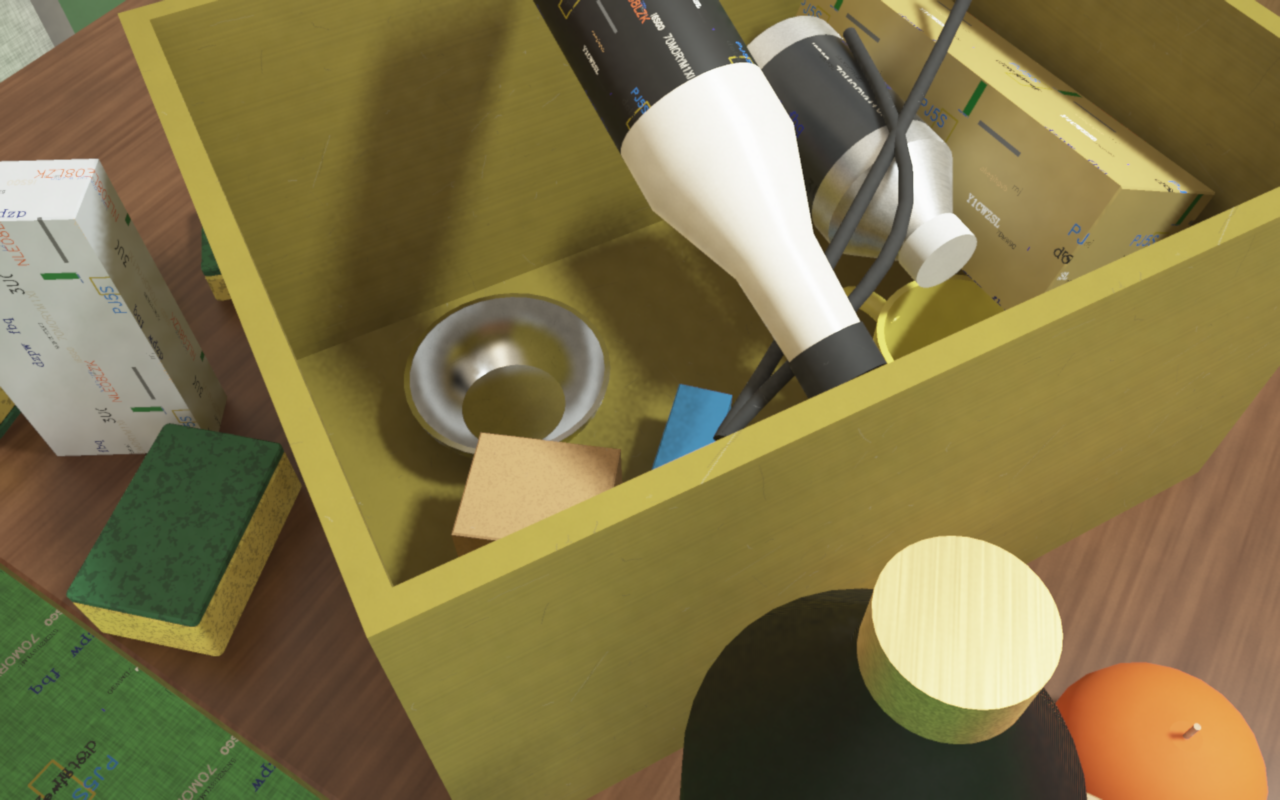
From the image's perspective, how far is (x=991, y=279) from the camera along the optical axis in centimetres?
46.8

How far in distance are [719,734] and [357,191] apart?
38.7cm

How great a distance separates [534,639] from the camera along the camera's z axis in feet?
1.04

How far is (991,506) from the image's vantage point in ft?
1.41

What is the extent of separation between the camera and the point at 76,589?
47.7 centimetres

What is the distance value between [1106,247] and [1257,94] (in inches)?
3.17

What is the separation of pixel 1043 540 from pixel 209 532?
38.9 centimetres

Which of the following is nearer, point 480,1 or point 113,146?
point 480,1

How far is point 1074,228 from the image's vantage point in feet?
1.43

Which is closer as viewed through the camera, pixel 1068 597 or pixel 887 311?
pixel 887 311

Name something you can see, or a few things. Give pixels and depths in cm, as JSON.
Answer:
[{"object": "sponge", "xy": [188, 539], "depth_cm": 49.1}, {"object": "bowl", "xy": [507, 372], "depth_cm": 58.7}]

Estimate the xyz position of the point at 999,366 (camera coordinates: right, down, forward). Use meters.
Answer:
(0.112, -0.010, 0.333)

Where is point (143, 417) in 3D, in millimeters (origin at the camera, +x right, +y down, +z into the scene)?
(-250, 9, 540)

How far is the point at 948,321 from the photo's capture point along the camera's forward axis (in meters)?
0.51

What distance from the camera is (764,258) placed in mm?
374

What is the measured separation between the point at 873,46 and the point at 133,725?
1.35m

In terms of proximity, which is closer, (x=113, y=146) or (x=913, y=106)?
(x=913, y=106)

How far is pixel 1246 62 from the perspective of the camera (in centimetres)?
42.6
